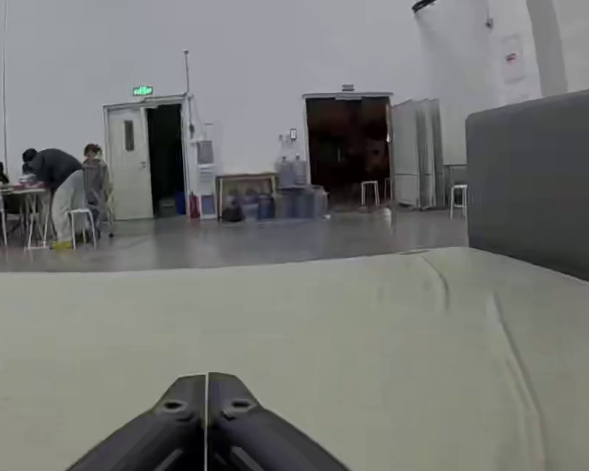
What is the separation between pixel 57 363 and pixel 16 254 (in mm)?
4464

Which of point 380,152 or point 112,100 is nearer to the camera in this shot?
point 112,100

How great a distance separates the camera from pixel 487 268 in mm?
1278

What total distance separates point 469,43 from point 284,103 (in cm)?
419.9

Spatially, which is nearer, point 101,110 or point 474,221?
point 474,221

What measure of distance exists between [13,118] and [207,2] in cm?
417.3

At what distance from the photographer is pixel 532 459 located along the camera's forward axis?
42.6 cm

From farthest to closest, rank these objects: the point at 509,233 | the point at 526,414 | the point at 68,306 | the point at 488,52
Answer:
the point at 488,52, the point at 509,233, the point at 68,306, the point at 526,414

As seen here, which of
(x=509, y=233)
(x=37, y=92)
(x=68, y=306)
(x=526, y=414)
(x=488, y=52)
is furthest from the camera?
(x=488, y=52)

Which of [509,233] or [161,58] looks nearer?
[509,233]

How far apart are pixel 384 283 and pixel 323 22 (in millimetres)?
7164

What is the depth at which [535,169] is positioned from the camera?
3.983 feet

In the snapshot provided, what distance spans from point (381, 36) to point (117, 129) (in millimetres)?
5203

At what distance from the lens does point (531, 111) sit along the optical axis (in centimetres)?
119.1

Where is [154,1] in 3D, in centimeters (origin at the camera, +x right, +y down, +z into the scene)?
(-235.7, -418.2, 644.8)

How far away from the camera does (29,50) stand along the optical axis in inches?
240.07

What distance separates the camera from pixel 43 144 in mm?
6455

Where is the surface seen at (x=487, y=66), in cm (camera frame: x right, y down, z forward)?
(416.8, -332.5, 792.3)

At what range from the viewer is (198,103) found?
691.1 centimetres

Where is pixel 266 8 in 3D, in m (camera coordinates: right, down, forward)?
(-0.363, -4.054, 6.889)

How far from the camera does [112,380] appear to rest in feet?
2.108

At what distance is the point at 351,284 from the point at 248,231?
472.6 centimetres

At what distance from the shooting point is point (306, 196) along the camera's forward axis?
6.658m
